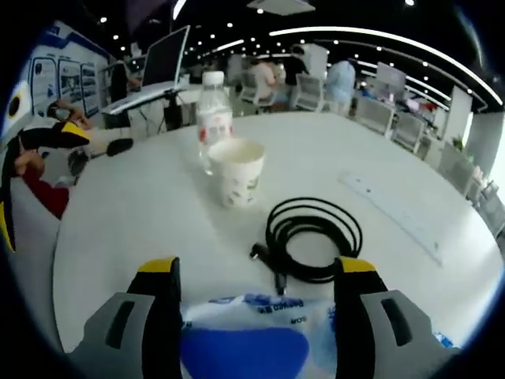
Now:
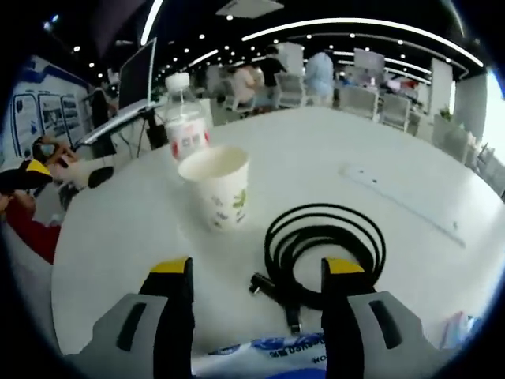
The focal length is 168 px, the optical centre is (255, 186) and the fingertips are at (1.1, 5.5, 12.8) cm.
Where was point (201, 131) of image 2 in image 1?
[227, 123]
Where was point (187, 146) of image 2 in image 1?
[214, 134]
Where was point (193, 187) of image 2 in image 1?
[217, 168]
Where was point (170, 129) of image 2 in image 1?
[200, 117]
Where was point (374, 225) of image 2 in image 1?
[357, 225]
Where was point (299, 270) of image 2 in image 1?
[291, 247]
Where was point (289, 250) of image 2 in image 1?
[285, 230]
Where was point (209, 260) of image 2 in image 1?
[220, 230]
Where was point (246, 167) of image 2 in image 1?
[262, 159]
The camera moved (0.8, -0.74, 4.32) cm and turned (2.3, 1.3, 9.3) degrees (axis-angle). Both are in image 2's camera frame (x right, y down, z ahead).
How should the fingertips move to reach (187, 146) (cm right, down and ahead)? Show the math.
Match in image 1: (214, 134)
Lens distortion: too large to triangulate
Depth by eye ≈ 19.9 cm
Right of the camera ≈ -8.8 cm
Down from the camera ≈ -5.1 cm
From the fingertips = (right, down, depth) − fingertips = (-8.8, -5.1, 19.9) − (1.1, 5.5, 12.8) = (-9.9, -10.6, 7.1) cm
Between the fingers? no
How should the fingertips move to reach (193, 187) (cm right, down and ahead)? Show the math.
Match in image 1: (217, 168)
Lens distortion: too large to triangulate
Depth by eye ≈ 14.3 cm
Right of the camera ≈ -5.5 cm
Down from the camera ≈ 0.1 cm
From the fingertips = (right, down, depth) − fingertips = (-5.5, 0.1, 14.3) − (1.1, 5.5, 12.8) = (-6.6, -5.4, 1.5) cm
Between the fingers? no
